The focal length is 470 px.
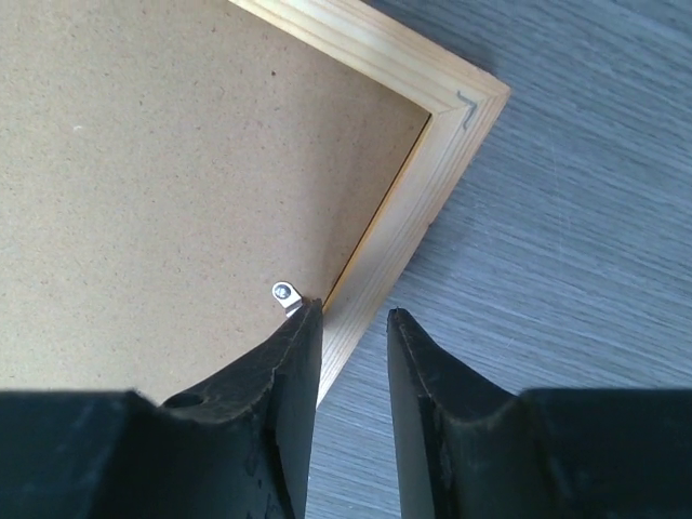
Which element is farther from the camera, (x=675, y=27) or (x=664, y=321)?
(x=664, y=321)

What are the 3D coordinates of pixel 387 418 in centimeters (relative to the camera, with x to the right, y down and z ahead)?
(1.7, 6.6, 19.4)

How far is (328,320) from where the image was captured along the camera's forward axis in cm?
16.1

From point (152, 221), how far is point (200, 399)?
0.333 feet

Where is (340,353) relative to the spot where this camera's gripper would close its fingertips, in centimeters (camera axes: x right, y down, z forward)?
(-0.4, 1.5, 1.5)

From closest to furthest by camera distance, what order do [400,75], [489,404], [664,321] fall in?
[489,404]
[400,75]
[664,321]

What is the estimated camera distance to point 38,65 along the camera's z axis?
14.3 centimetres

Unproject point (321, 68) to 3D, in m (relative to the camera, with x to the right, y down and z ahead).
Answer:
(-0.007, -0.055, 0.136)

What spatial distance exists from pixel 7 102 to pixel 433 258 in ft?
0.478

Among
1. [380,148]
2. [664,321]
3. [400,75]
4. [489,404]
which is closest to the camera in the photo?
[489,404]

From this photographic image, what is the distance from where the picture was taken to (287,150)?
0.147 m

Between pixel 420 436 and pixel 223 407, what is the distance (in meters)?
0.029

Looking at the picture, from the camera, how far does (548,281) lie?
16.2 centimetres

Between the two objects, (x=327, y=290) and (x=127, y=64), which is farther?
(x=327, y=290)

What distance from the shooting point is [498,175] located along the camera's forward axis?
148 mm

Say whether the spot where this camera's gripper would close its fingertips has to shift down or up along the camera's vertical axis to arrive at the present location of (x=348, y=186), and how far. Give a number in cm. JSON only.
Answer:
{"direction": "up", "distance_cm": 4.1}

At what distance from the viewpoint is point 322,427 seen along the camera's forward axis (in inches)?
7.83

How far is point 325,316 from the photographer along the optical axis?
6.38 inches

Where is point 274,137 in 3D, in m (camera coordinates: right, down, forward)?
(-0.022, -0.038, 0.146)

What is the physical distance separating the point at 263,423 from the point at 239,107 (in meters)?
0.106

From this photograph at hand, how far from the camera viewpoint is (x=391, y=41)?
0.390 ft

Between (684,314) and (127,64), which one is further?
(684,314)

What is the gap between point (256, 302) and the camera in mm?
172

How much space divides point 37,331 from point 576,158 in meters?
0.201

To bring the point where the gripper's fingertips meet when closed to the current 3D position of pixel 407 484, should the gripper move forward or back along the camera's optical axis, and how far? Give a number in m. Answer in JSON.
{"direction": "back", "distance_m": 0.063}

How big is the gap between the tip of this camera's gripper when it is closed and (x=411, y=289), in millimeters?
29

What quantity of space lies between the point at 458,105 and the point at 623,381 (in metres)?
0.128
